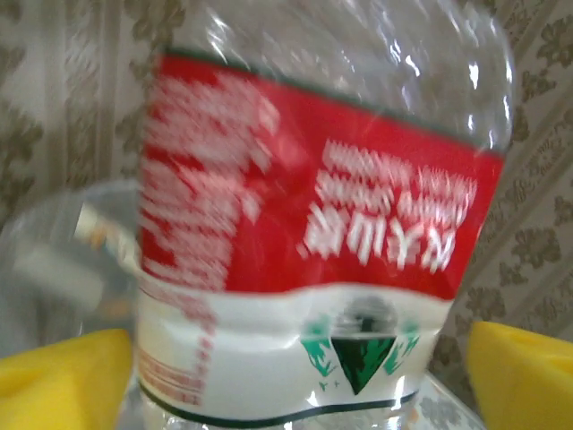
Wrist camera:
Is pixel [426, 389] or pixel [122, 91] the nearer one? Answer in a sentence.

Of pixel [426, 389] and pixel [122, 91], the shallower in depth is pixel [122, 91].

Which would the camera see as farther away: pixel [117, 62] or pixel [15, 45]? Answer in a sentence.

Checking pixel [117, 62] against pixel [15, 45], the farther from the camera turns out to be pixel [117, 62].

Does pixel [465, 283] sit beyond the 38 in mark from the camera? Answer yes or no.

No

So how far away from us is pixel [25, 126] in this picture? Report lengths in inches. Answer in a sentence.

Pixel [25, 126] is at a depth of 13.6 in.

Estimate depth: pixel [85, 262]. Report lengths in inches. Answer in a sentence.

The depth of pixel [85, 262] is 12.1 in.

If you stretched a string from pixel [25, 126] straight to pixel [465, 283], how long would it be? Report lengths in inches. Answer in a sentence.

The real-world distance between pixel [25, 126] and pixel [465, 283] is approximately 27.1 in.

